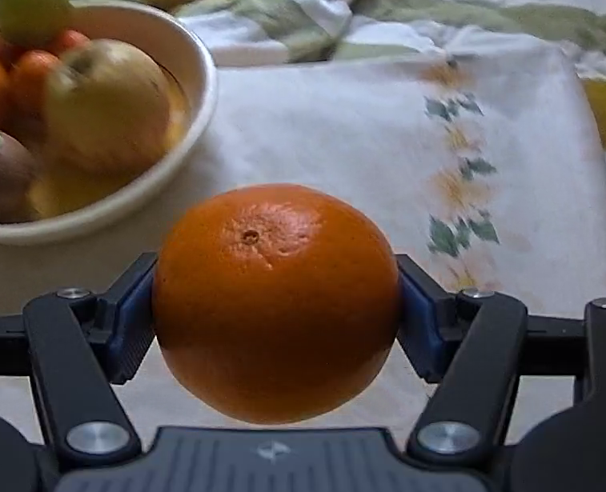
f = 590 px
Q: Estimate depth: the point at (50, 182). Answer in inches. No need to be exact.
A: 12 inches.
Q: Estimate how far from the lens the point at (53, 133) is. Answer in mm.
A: It's roughly 283 millimetres from the lens.
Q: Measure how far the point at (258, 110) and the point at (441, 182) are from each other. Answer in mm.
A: The distance is about 116 millimetres.
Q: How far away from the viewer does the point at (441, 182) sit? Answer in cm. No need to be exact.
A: Around 32 centimetres.
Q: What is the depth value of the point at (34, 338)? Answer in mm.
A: It's 83 millimetres away.
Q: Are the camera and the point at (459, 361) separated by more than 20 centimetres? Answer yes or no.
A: no
